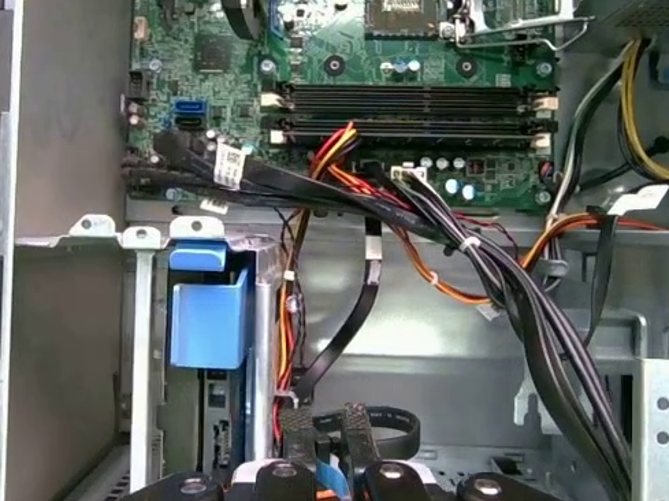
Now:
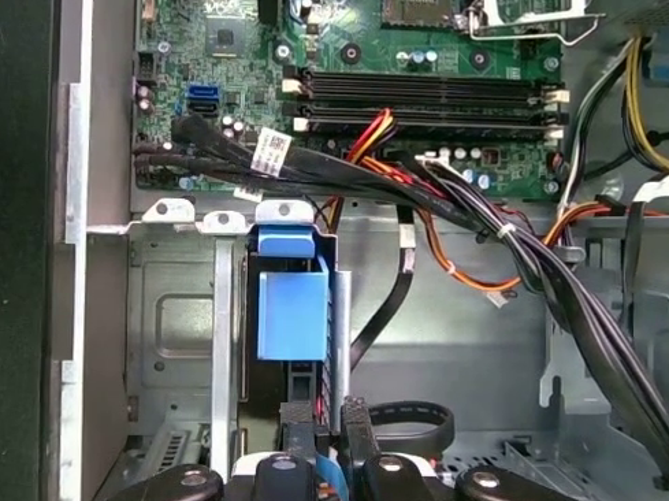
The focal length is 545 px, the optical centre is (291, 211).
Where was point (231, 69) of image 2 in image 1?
[218, 84]
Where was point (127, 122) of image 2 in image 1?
[121, 136]
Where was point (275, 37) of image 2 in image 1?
[260, 52]
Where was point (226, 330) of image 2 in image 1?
[145, 338]
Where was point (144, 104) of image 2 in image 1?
[133, 120]
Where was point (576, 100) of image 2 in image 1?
[572, 106]
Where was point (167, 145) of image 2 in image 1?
[154, 158]
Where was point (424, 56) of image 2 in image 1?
[407, 66]
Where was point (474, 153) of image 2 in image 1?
[457, 163]
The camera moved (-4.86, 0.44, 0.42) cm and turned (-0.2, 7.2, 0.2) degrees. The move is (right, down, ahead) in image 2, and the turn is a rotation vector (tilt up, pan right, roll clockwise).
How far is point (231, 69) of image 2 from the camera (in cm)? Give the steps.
Same point in image 1: (218, 84)
Lens distortion: small
Corrected for the turn = (218, 84) rotated by (0.2, -7.2, -0.2) degrees = (146, 79)
Shift in x = 146 - 231 = -85 px
Pixels from centre = 146 - 291 = -145 px
Depth = (focal length * move right - pixels from centre * move ahead) / shift = (545 * (-4.86) - (-145) * 0.42) / (-85) = (-2648.7 - (-60.9)) / (-85) = -2587.8 / (-85) = 30.4 cm
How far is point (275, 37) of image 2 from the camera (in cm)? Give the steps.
Same point in image 1: (260, 52)
Lens distortion: small
Corrected for the turn = (260, 52) rotated by (0.2, -7.2, -0.2) degrees = (190, 48)
Shift in x = 190 - 275 = -85 px
Pixels from centre = 190 - 291 = -101 px
Depth = (focal length * move right - pixels from centre * move ahead) / shift = (545 * (-4.86) - (-101) * 0.42) / (-85) = (-2648.7 - (-42.42)) / (-85) = -2606.28 / (-85) = 30.7 cm
